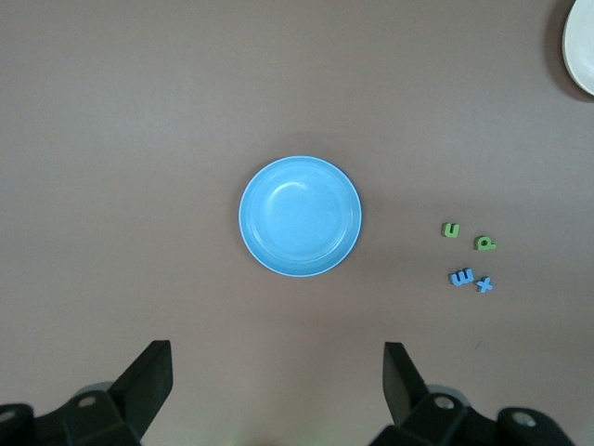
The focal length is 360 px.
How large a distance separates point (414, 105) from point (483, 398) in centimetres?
56.5

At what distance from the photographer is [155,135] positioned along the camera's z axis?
0.58 meters

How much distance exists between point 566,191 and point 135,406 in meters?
0.73

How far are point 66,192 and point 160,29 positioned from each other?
0.31 meters

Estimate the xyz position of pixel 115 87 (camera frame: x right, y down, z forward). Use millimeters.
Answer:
(-293, -221, 567)

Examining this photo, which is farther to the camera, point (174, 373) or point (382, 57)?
point (174, 373)

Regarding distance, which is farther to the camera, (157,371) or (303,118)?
(303,118)

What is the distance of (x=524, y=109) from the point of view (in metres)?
0.59

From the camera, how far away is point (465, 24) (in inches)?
22.26

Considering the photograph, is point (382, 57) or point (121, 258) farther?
point (121, 258)

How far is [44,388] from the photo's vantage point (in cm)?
66.0

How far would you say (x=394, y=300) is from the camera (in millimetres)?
646

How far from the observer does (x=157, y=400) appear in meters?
0.14

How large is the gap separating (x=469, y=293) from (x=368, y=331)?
0.20 metres

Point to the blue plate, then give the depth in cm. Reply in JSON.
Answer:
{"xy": [299, 216], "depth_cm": 60.8}

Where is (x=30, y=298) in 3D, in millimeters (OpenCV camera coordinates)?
(-474, 126, 627)

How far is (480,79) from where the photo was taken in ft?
1.91

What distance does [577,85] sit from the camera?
588mm
